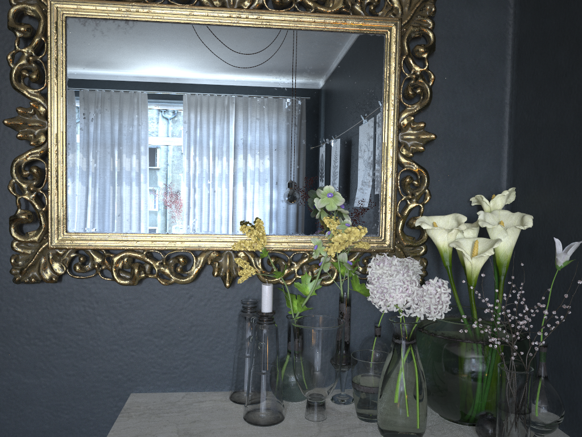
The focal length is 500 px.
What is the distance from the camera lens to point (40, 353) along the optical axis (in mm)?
1263

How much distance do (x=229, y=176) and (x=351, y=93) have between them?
377 mm

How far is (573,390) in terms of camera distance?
3.57ft

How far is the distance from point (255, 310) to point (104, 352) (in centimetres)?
40

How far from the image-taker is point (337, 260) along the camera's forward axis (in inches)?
51.1

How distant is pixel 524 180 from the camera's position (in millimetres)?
1294

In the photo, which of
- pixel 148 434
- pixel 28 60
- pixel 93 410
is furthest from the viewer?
pixel 93 410

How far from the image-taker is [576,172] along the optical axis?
1093 millimetres

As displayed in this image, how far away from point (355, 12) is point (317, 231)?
567mm

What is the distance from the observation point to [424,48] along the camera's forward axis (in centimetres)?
129

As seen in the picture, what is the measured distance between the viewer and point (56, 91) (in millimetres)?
1215

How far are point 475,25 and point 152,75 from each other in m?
0.85

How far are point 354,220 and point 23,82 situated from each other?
87cm

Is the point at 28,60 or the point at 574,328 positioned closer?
the point at 574,328

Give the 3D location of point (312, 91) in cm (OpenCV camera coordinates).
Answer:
(5, -32, 129)

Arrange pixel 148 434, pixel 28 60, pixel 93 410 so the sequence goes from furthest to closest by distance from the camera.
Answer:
1. pixel 93 410
2. pixel 28 60
3. pixel 148 434

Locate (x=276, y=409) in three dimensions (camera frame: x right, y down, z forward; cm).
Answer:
(-3, 43, 112)

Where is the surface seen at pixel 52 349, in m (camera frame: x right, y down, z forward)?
(-0.60, 0.33, 1.27)

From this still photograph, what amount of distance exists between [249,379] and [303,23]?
0.87 meters

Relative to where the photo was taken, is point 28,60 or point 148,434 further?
point 28,60

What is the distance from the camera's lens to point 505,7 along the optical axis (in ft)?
4.44

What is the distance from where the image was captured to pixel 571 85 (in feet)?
3.67
